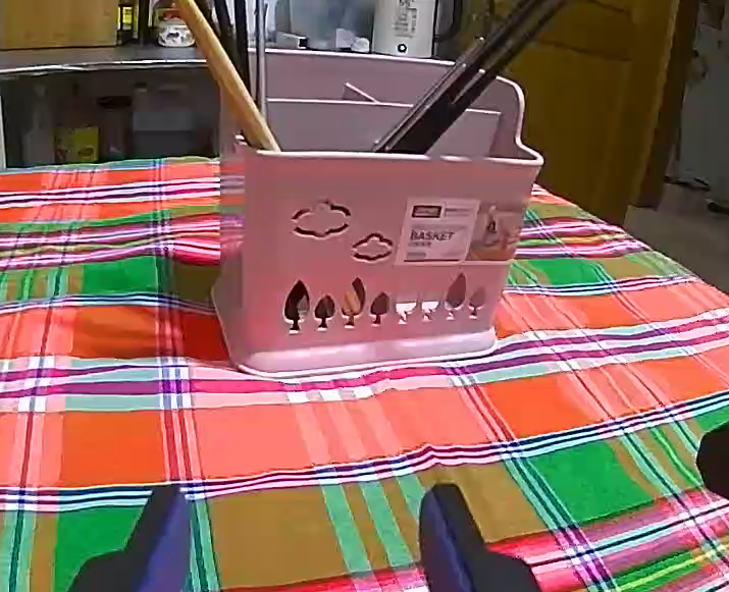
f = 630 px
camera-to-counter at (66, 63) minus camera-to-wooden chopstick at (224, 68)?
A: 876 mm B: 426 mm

A: 876 mm

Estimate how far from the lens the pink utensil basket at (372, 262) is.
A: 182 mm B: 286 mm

B: 286 mm

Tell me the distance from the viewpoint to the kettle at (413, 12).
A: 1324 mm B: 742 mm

A: 1324 mm

